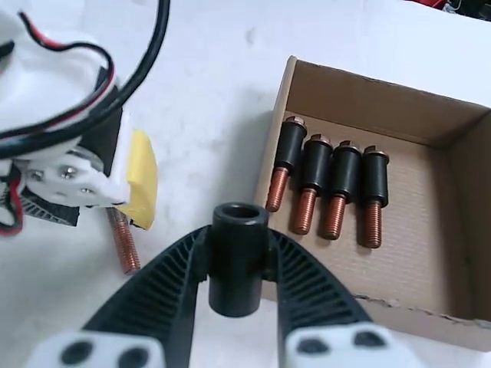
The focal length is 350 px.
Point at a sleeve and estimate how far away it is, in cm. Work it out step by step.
Pixel: (238, 264)
Endpoints: (238, 202), (238, 317)
Span in the image = 317 − 202 = 115 px
Actual span ≈ 4.2 cm
Depth = focal length × actual span ÷ span in the image = 350 × 4.2 ÷ 115 = 12.8 cm
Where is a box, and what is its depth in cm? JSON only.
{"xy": [368, 100], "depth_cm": 24.9}
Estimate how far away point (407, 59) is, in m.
0.338
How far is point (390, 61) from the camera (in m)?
0.331
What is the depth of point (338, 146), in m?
0.242
